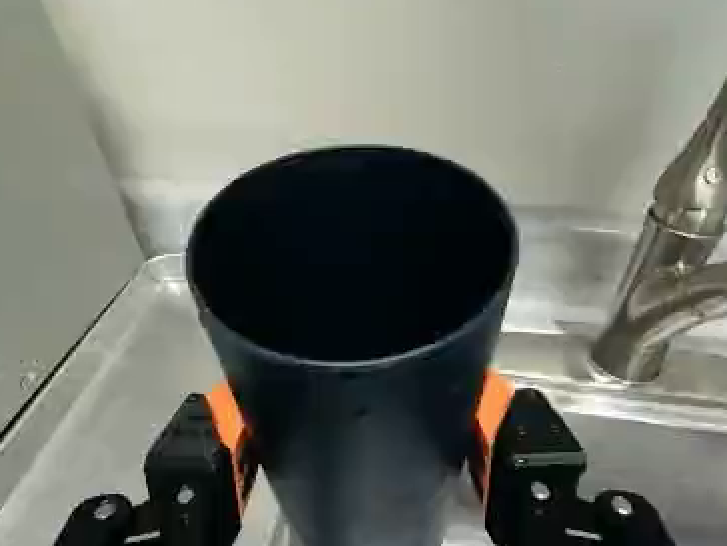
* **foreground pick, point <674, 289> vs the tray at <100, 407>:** Point <674, 289>
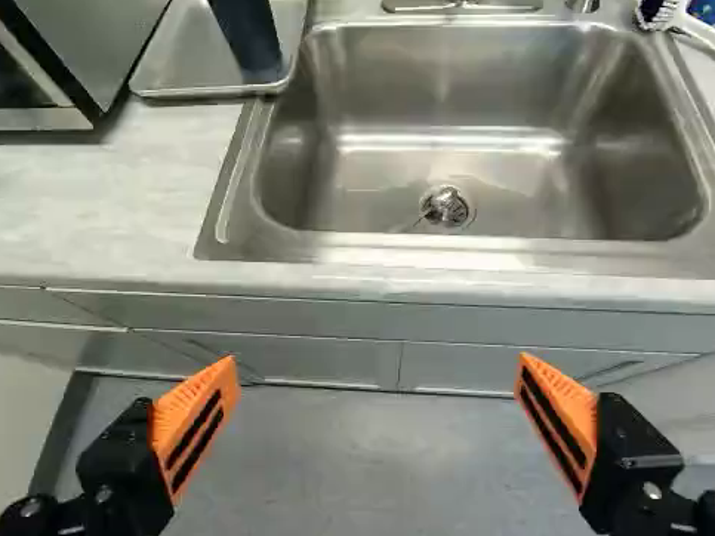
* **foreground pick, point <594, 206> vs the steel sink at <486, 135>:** Point <594, 206>
